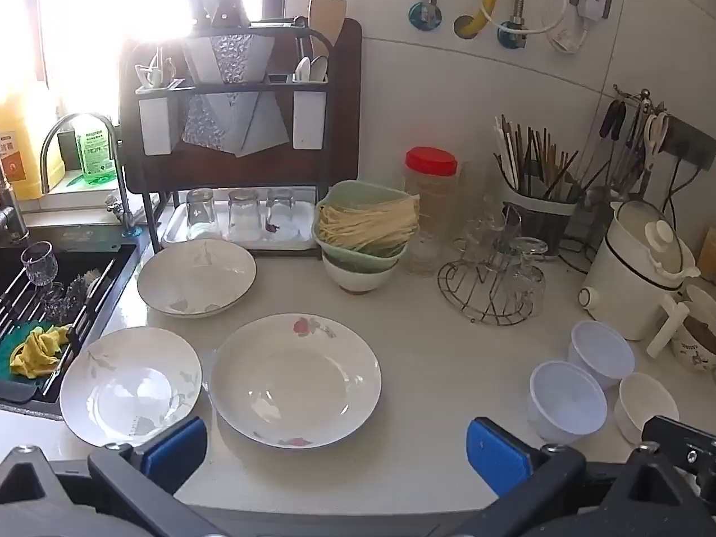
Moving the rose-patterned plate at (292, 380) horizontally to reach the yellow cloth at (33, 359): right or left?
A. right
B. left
B.
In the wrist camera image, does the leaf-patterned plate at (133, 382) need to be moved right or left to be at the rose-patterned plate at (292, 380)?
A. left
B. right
B.
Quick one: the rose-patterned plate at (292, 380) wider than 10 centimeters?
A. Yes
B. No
A.
